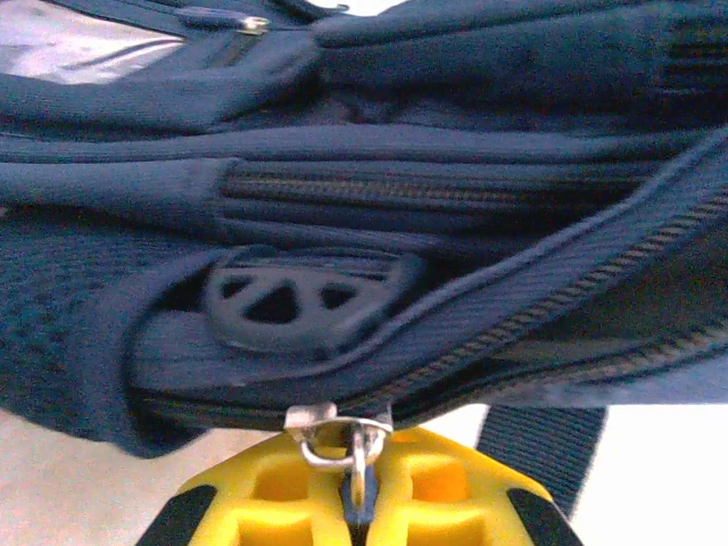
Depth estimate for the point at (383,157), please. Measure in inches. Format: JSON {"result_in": 3.1}
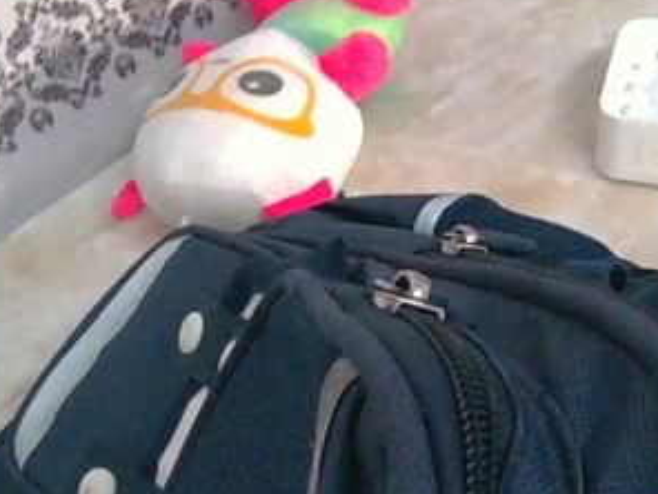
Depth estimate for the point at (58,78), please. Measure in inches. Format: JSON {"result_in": 20.9}
